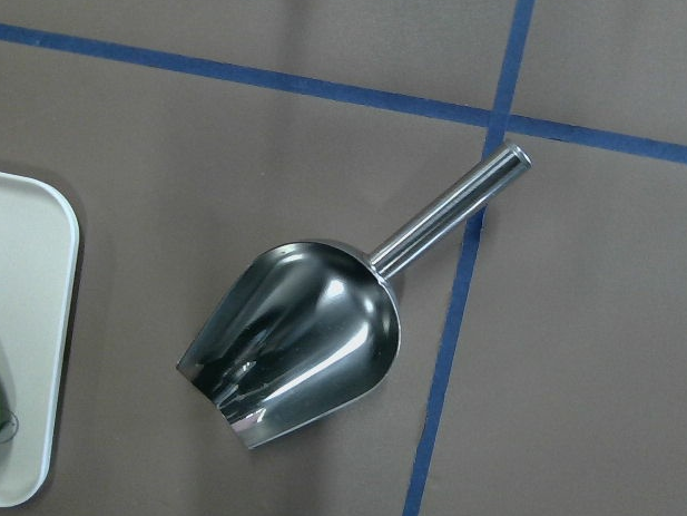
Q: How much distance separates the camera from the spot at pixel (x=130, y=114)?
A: Looks like 0.321 m.
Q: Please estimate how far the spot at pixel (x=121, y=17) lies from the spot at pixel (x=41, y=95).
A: Just about 0.071 m.
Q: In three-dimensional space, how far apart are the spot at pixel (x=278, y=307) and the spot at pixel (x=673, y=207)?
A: ~0.236 m
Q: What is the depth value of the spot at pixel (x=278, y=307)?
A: The depth is 0.296 m.
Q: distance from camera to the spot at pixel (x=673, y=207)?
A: Roughly 0.297 m.
